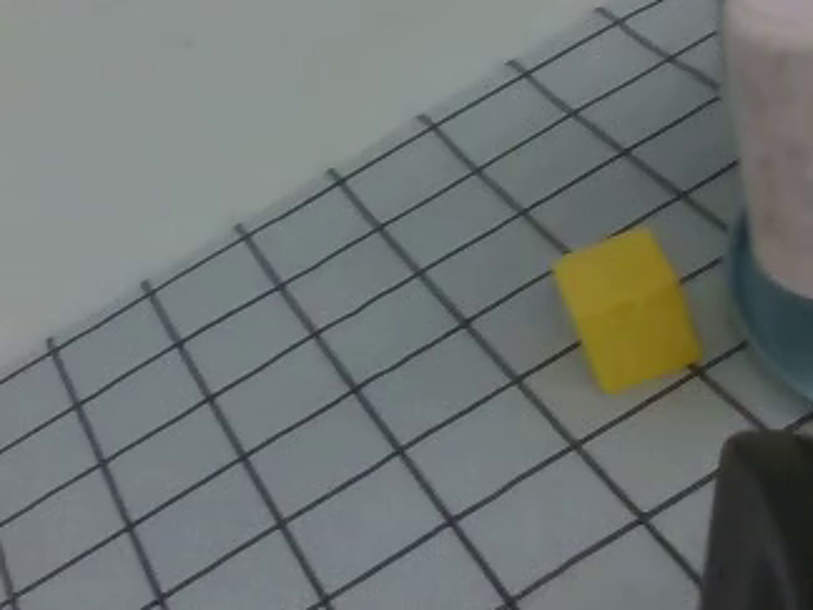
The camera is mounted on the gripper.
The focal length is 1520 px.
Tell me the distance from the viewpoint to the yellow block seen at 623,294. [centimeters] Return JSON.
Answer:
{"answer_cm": 54.9}
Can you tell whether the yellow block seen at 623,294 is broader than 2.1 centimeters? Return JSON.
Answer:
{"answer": true}
